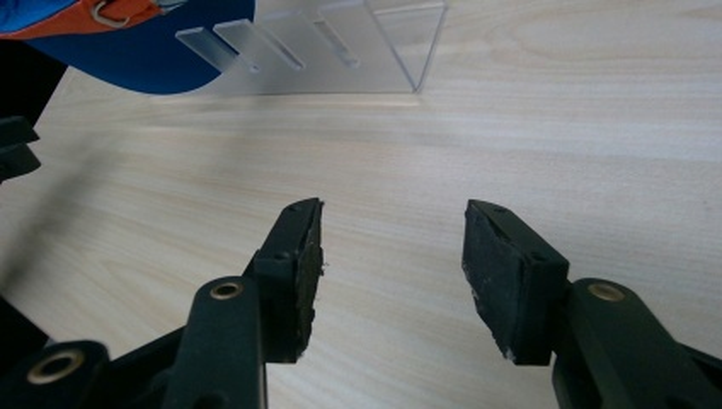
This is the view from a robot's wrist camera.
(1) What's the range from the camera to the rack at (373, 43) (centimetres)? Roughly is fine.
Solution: It's 17 centimetres away.
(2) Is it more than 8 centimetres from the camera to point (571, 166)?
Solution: yes
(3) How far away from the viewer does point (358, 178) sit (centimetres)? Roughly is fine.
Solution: 21 centimetres or so.
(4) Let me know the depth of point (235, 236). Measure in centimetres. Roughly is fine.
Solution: It's about 24 centimetres away.
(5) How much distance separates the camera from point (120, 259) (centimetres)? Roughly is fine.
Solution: Around 29 centimetres.
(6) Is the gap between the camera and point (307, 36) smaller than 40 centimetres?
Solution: yes
